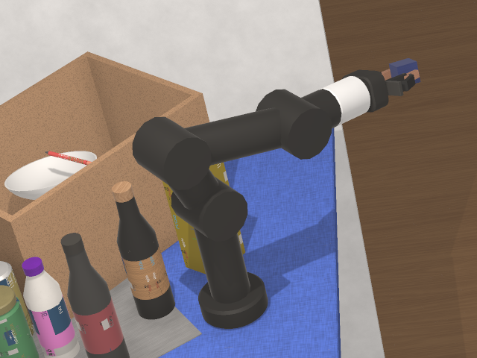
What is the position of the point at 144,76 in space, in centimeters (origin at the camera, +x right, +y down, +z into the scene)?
(-15.7, -17.2, 242.8)

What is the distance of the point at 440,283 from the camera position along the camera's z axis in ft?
11.472

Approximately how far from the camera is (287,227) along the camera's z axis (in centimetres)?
237.6

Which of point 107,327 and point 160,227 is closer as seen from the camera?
point 107,327

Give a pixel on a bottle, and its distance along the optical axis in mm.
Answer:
[48,312], 2144 mm

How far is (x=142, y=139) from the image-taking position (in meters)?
2.034

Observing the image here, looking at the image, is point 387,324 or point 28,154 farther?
point 387,324

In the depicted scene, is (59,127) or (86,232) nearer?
(86,232)

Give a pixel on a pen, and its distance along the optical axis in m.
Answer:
(68,157), 2.388 m

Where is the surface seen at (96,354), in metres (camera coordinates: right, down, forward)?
(-0.209, 0.259, 2.136)

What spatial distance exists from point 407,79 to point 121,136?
2.054ft

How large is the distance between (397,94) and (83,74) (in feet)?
2.066

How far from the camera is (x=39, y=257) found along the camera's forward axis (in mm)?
2201

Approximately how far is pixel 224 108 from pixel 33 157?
0.387m

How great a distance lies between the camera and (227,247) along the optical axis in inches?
83.89

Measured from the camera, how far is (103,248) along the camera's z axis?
2.288 metres

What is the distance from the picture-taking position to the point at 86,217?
2.243 metres

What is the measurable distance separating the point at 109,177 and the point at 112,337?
0.269 m

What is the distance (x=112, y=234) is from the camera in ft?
7.522
